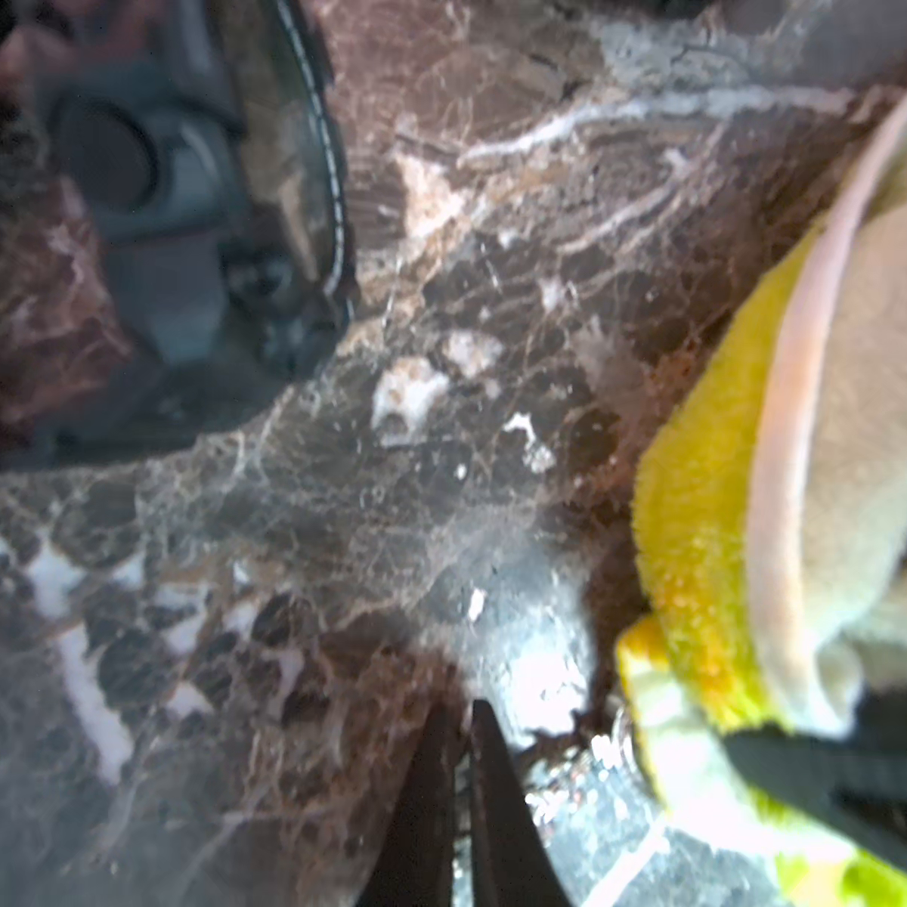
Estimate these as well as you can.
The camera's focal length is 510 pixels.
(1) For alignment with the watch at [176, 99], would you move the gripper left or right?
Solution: left
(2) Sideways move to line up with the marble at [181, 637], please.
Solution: left by 4.9 centimeters
